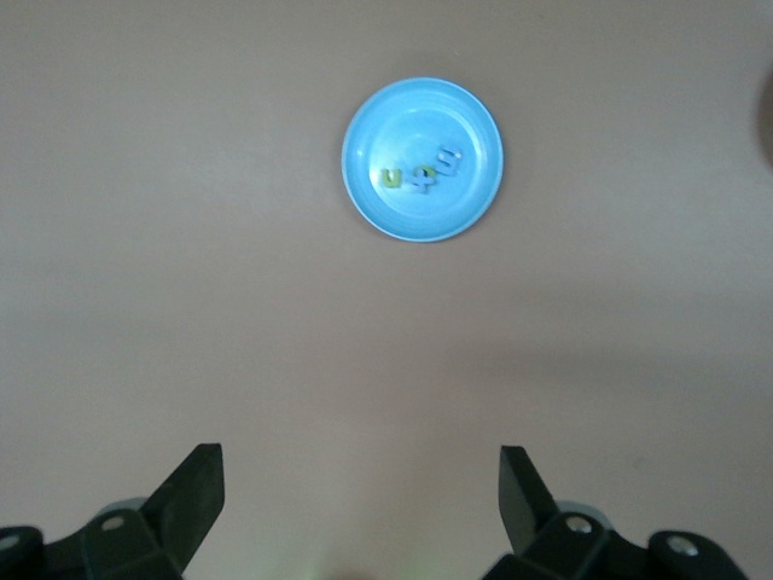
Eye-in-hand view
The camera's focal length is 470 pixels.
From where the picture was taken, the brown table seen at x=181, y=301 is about 26.0 inches away.
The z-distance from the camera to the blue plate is 22.9 inches.
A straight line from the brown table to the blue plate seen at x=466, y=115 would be 18.2 inches long.
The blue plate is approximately 7.9 inches in width.
